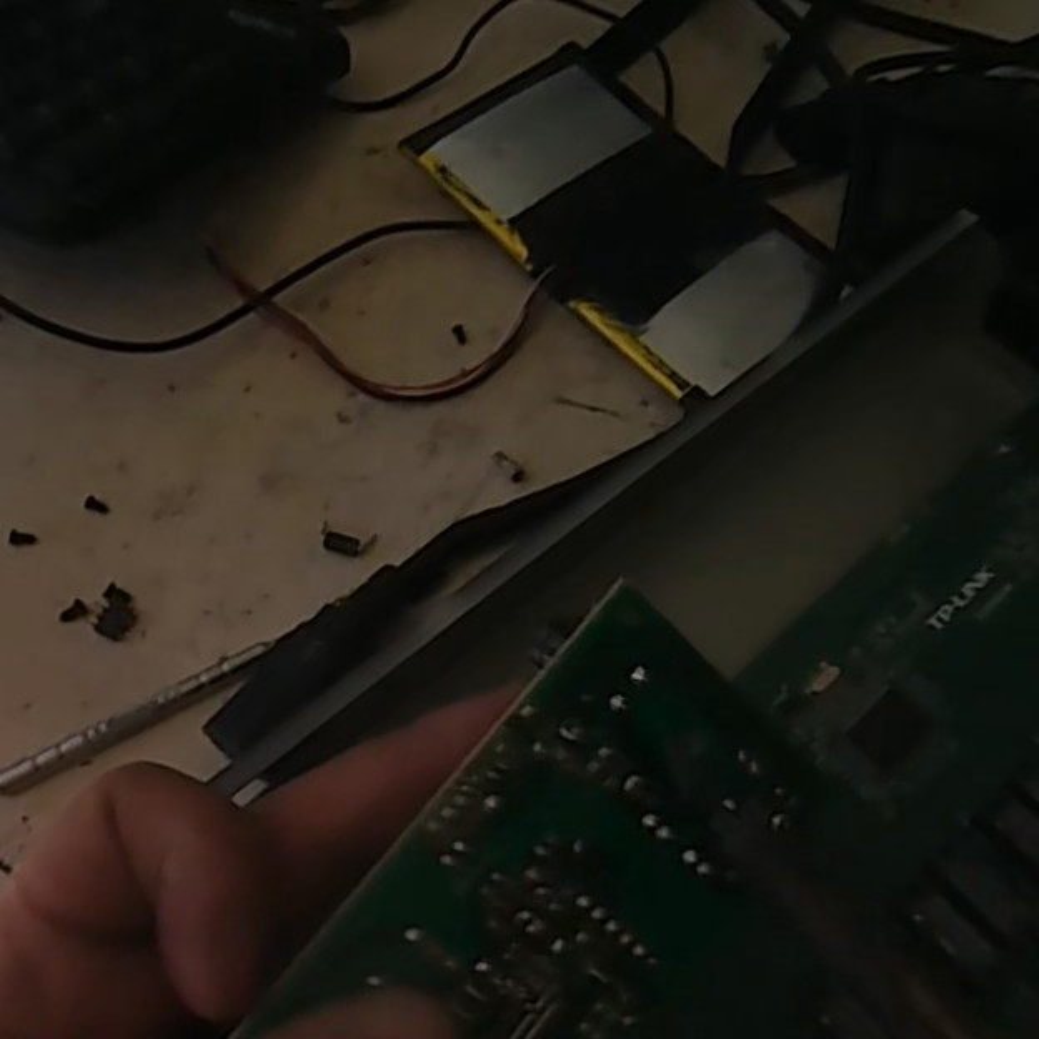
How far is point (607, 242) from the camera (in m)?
0.31
